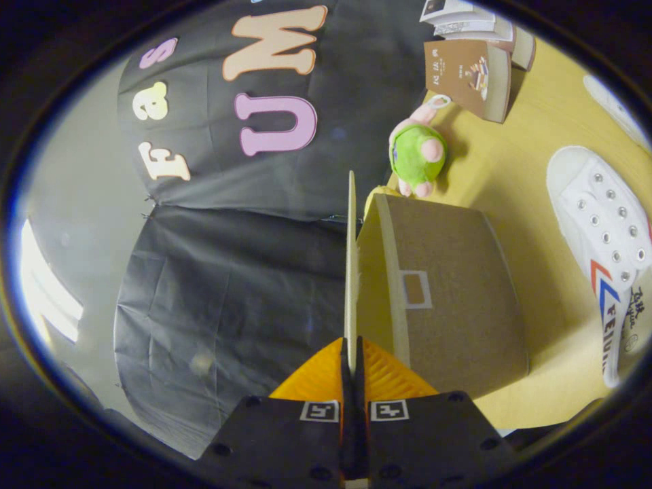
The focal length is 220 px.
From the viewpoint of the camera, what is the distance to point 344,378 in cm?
8.9

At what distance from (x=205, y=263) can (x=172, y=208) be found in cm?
53.6

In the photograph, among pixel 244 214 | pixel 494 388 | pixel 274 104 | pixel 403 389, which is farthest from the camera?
pixel 244 214

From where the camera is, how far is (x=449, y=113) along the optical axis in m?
0.34

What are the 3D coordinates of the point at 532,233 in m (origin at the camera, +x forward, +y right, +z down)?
(0.177, 0.237, -0.018)

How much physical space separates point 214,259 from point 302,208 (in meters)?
0.49

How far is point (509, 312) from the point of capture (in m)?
0.17

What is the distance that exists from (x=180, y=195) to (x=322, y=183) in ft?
2.71

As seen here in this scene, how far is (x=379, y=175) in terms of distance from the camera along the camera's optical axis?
32.75 inches

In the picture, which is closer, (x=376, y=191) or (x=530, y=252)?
(x=530, y=252)

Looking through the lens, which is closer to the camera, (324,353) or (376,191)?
(324,353)

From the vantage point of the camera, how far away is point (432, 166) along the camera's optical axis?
343 mm

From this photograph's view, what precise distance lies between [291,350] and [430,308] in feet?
2.36

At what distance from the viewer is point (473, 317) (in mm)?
161

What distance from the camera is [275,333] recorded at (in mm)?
764

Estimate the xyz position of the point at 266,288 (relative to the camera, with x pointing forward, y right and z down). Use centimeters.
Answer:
(85.9, -24.2, 19.8)

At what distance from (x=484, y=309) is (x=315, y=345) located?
70.2 cm

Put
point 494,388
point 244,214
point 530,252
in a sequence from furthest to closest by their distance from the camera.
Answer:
point 244,214 > point 530,252 > point 494,388

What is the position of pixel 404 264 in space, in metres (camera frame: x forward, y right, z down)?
(0.188, 0.069, 0.020)

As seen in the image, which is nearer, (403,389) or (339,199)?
(403,389)

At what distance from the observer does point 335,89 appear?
0.55 m

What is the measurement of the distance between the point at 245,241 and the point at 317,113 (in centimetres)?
67.8

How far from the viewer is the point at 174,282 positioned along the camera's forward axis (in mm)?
849
